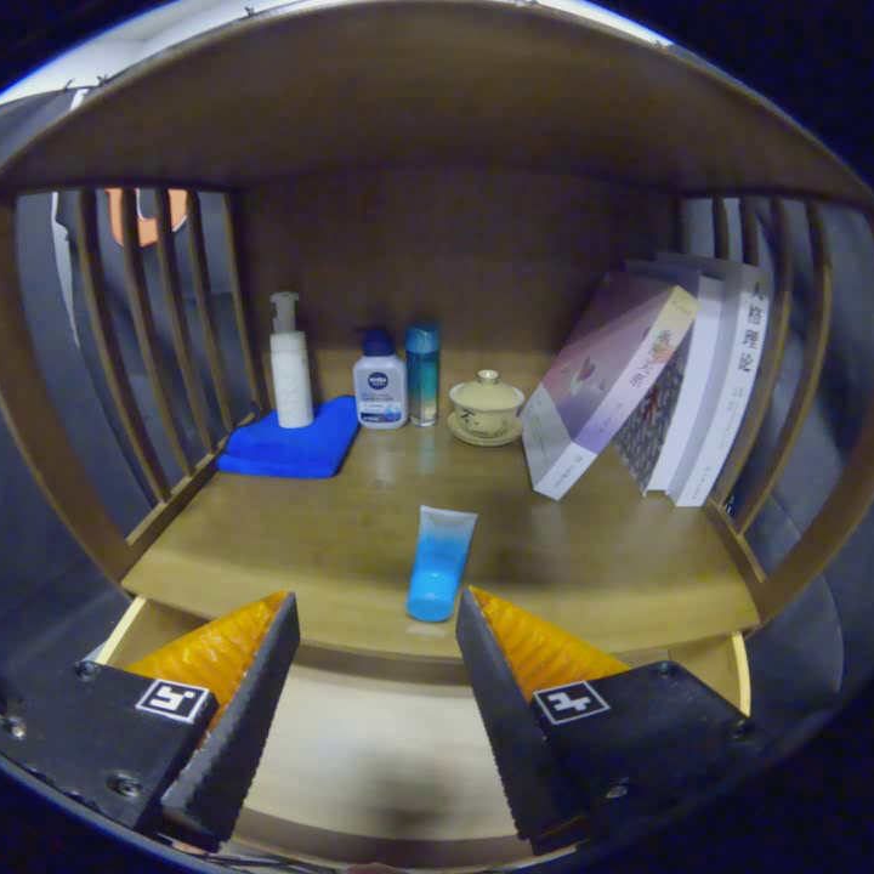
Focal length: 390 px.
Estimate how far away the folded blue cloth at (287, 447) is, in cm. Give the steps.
Real size: about 15.6 cm
Endpoints: (217, 463), (355, 432)
Size in the image = sqrt((355 - 217)^2 + (463 - 432)^2) = 141 px
Depth = focal length * real size / size in the image = 390 * 15.6 / 141 = 43.1 cm
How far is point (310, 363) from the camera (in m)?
0.489
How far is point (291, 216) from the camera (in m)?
0.382
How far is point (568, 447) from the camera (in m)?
0.302
